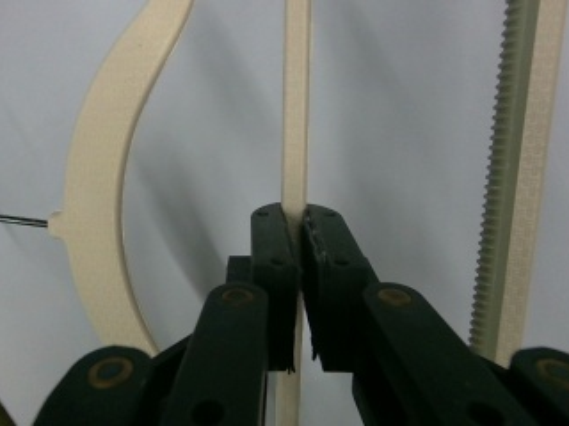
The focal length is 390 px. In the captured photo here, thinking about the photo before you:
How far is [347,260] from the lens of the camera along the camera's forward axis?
7.6cm

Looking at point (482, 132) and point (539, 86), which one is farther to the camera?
point (482, 132)

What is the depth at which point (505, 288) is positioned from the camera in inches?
3.60

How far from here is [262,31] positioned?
15.0 centimetres

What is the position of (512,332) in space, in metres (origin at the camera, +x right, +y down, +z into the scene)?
(0.054, 0.029, 0.095)

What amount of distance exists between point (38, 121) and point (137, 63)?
0.104 metres

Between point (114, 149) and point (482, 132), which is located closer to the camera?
point (114, 149)

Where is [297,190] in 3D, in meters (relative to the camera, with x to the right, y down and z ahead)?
(0.003, -0.005, 0.092)

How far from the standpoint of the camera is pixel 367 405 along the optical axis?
69mm

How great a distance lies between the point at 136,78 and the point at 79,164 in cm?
2.4

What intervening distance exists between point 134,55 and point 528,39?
0.082m

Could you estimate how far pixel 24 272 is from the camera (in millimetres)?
165

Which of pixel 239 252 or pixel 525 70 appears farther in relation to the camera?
pixel 239 252

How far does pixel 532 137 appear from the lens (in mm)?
84

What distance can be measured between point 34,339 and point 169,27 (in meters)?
0.160

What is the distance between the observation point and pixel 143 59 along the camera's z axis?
0.083 m

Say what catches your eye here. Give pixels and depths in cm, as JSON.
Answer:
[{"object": "curved shoulder", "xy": [104, 178], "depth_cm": 8.7}, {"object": "toothed bar", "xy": [520, 178], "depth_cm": 8.6}]

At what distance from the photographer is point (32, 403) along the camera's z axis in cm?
17.3
